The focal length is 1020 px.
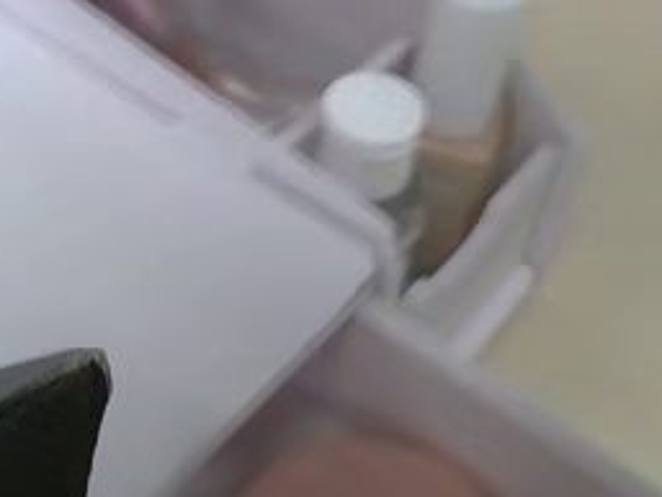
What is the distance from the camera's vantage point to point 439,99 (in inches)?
10.80

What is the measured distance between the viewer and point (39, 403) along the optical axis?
0.271ft

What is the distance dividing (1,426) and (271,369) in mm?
115

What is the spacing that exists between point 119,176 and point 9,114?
3.2 centimetres

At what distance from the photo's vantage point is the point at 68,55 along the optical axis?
9.17 inches

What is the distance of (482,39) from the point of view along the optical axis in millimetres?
257

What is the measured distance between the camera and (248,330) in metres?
0.198

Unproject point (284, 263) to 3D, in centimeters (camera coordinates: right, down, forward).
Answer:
(-1.0, 0.3, 21.0)

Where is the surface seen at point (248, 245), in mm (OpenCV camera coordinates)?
(-18, -1, 214)

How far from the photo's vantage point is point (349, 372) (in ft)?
0.685

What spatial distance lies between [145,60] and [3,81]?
0.126 ft

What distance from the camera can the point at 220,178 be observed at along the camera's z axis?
22.6 cm

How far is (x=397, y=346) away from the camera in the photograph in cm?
19.7

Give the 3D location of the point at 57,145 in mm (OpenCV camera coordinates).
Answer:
(-62, -23, 230)

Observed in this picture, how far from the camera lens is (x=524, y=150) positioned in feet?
0.975
